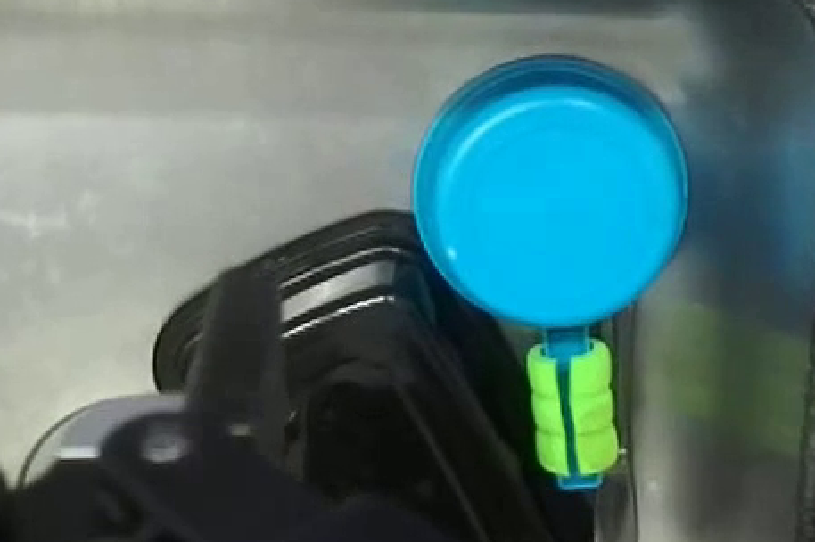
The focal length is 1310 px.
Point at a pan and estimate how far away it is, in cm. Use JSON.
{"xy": [550, 200], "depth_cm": 53.5}
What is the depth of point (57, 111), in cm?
56.8
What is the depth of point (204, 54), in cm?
56.2
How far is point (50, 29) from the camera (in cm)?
55.9
